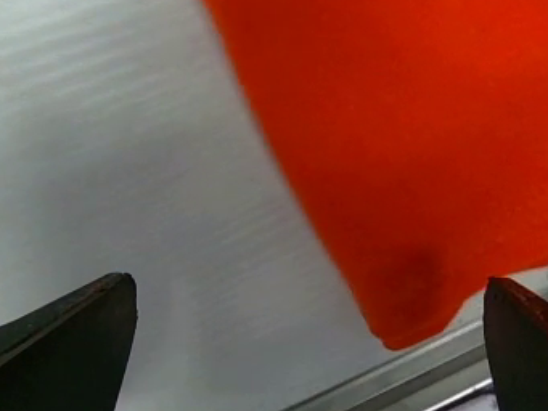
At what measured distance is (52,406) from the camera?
0.110 meters

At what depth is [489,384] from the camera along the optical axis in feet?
0.731

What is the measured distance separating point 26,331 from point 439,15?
118 mm

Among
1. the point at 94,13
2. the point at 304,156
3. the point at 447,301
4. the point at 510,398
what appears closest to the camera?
the point at 510,398

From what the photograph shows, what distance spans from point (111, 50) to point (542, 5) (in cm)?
10.9

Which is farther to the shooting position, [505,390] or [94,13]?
[94,13]

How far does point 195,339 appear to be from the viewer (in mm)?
192

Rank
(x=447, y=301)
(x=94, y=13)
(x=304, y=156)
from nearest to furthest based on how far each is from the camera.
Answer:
1. (x=94, y=13)
2. (x=304, y=156)
3. (x=447, y=301)

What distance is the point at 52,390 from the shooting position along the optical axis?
0.110 m

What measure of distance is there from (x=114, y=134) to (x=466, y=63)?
0.092m

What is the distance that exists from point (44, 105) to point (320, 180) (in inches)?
2.77

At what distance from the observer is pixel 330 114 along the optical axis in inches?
6.35

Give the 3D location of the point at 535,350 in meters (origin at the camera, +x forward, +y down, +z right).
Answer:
(0.106, 0.025, 0.046)

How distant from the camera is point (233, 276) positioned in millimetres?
184

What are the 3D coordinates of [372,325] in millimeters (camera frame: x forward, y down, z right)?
(188, 36, 30)

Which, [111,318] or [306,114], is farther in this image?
[306,114]

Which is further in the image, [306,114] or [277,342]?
[277,342]

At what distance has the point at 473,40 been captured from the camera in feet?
0.527

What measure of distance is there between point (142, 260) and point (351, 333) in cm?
7.2

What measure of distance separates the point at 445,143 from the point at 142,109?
0.264ft

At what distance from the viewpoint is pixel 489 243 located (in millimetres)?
182

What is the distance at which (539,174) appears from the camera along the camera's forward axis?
0.180 meters

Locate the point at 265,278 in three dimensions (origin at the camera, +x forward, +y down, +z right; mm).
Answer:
(186, 22, -2)
